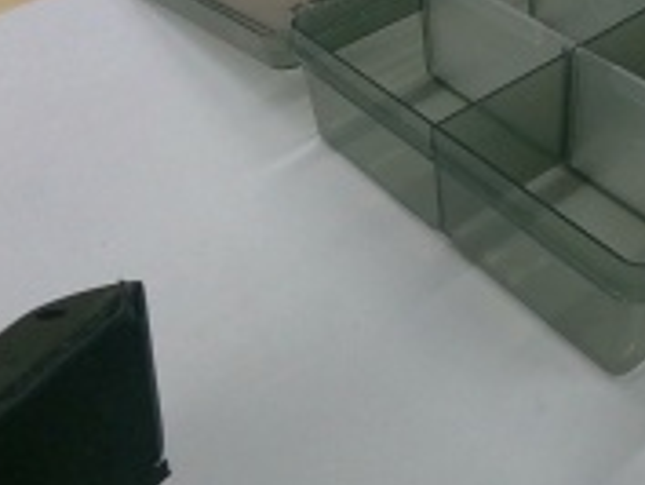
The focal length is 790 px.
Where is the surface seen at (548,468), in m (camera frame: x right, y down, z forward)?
(0.049, 0.049, 0.166)

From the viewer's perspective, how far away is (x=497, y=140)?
202 mm

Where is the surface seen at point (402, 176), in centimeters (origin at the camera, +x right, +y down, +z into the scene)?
(2.3, -1.8, 21.8)

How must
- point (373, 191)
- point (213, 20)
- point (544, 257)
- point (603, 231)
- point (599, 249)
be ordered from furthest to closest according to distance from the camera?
point (213, 20) > point (373, 191) > point (603, 231) > point (544, 257) > point (599, 249)

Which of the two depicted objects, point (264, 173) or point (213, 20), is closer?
point (264, 173)

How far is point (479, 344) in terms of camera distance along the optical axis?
0.192 m

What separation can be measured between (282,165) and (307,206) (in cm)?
2.2

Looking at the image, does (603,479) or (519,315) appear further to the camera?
(519,315)

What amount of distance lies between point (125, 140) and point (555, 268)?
15.6 cm

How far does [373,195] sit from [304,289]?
0.039 m

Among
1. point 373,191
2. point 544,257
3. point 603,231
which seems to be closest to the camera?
point 544,257

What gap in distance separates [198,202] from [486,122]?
94 millimetres

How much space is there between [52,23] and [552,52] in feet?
0.689

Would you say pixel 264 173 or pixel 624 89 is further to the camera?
pixel 264 173

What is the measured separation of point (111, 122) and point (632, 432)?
19.7 centimetres

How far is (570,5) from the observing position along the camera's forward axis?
0.847ft

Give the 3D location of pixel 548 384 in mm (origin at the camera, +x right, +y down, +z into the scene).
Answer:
(53, 34, 181)

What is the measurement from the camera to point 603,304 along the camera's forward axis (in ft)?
0.539

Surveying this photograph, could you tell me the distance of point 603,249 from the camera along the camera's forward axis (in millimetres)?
151

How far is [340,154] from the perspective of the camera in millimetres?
252

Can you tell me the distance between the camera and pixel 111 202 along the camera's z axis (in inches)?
9.95

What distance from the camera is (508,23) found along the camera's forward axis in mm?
219

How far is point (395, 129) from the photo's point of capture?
0.650 feet
